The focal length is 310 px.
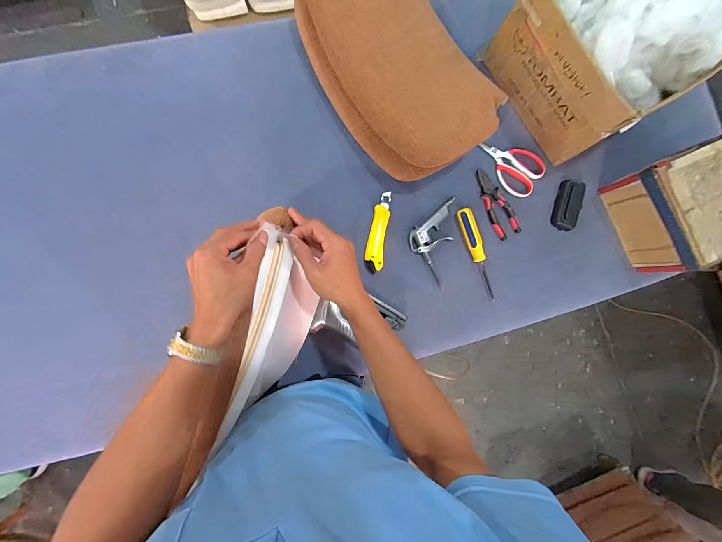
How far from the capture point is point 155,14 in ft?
4.396

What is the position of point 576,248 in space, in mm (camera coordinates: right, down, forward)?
(478, -49, 681)

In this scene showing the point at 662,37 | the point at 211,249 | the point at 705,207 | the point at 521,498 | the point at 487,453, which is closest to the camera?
the point at 521,498

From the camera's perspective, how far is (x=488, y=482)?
11.49 inches

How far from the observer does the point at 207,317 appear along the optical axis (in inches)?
13.14

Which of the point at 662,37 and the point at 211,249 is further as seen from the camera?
the point at 662,37

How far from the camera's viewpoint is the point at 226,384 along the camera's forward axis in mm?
379

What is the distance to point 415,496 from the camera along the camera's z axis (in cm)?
23.8

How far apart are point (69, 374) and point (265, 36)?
778 millimetres

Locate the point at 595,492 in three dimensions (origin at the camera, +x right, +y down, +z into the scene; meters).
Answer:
(0.889, 0.840, 1.166)

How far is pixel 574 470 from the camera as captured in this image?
130.9 cm

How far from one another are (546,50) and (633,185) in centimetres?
31.9

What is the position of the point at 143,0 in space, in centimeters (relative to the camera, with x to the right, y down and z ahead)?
(-95.6, -118.7, 134.5)

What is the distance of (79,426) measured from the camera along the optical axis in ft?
1.922

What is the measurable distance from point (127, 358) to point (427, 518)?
2.053ft

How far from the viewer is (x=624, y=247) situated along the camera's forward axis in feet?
2.276

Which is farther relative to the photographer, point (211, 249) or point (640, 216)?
point (640, 216)

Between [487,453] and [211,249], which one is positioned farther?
[487,453]

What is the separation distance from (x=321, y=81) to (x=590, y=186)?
2.048 ft

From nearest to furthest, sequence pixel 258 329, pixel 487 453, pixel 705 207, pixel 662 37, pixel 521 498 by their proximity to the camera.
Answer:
pixel 521 498 → pixel 258 329 → pixel 662 37 → pixel 705 207 → pixel 487 453

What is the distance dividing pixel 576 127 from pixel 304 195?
53.4 centimetres

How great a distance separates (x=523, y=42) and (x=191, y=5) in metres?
1.289

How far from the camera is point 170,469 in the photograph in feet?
1.014
